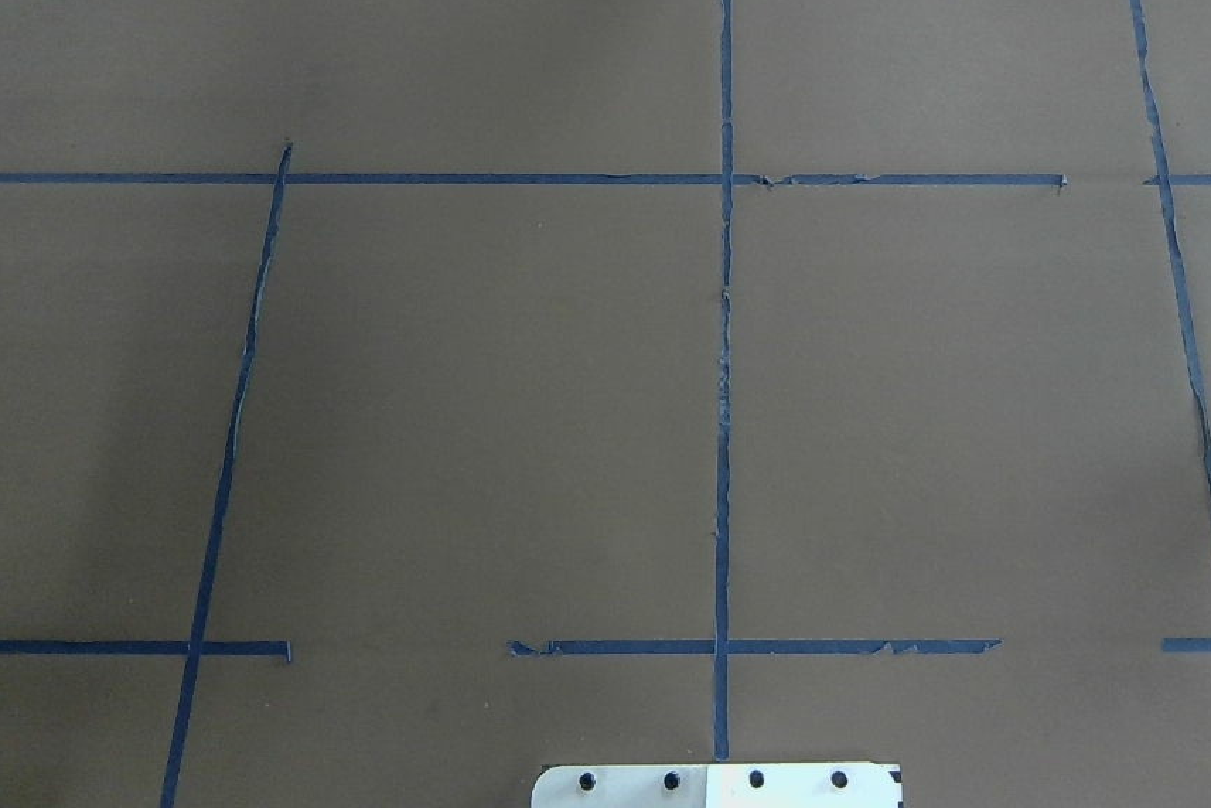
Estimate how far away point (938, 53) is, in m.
0.947
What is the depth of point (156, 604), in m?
0.760
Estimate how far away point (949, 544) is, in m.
0.786
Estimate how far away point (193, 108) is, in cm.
92.6
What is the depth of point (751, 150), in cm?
91.1
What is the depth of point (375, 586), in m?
0.769
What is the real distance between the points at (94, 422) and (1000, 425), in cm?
75.5
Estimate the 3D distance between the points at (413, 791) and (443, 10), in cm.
68.9
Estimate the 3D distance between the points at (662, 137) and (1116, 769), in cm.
63.9
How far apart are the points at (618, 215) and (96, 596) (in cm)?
51.1
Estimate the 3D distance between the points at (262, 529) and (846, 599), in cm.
46.9
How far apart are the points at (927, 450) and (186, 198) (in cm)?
69.8
